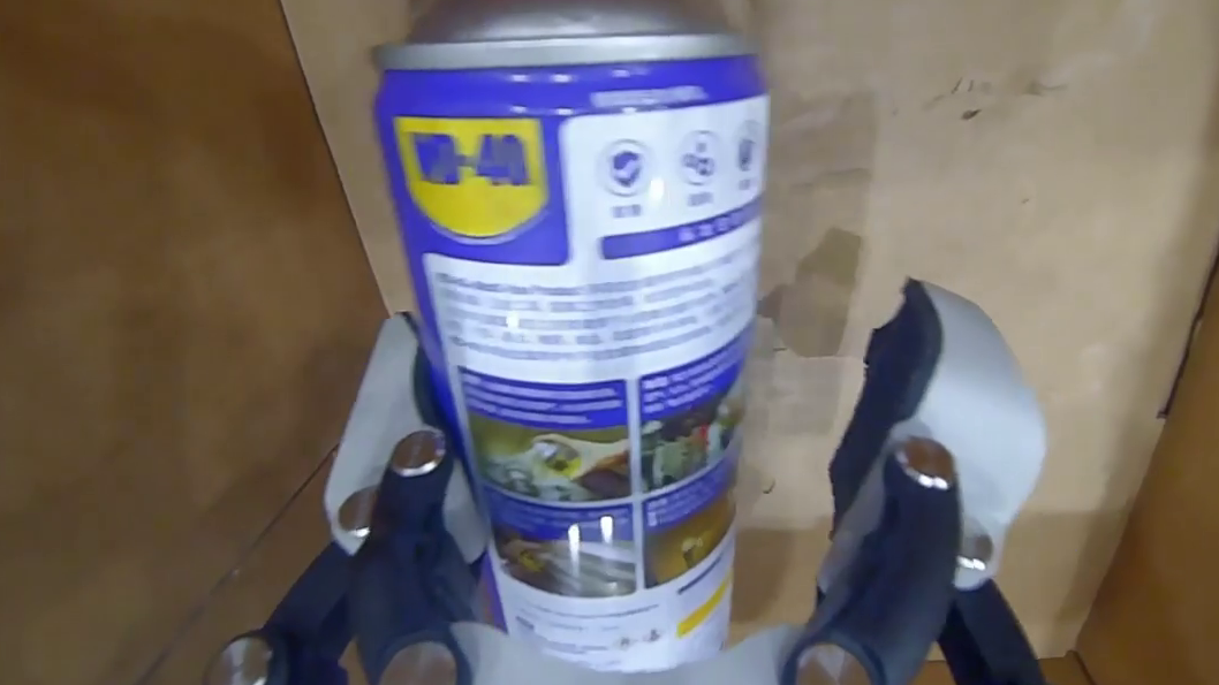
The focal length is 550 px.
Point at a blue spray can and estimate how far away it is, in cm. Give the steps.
Location: (587, 276)
Endpoints: (391, 195), (763, 195)
Apparent span = 763 - 391 = 372 px
Real span ≈ 5.2 cm
Depth = focal length · real span / apparent span = 550 · 5.2 / 372 = 7.7 cm
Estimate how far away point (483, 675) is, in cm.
5.9
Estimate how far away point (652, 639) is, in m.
0.10
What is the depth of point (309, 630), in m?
0.07
